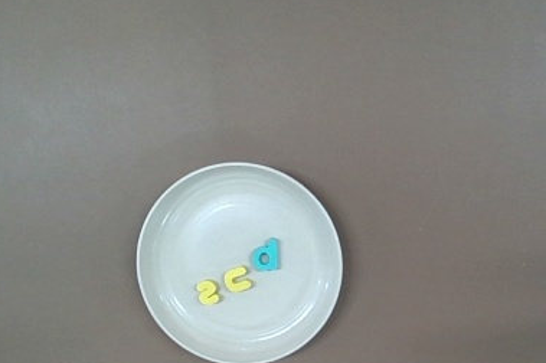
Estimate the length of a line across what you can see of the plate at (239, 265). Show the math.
Actual span ≈ 19.8 cm
Opposite edges: (137, 264), (342, 264)
Apparent span = 342 - 137 = 205 px
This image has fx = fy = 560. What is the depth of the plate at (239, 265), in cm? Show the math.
Depth = focal length × actual span / apparent span = 560 × 19.8 / 205 = 54.1 cm
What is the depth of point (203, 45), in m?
0.525
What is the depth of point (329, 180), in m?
0.543
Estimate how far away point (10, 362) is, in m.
0.589
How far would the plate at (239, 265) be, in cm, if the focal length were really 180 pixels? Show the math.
Depth = focal length × actual span / apparent span = 180 × 19.8 / 205 = 17.4 cm
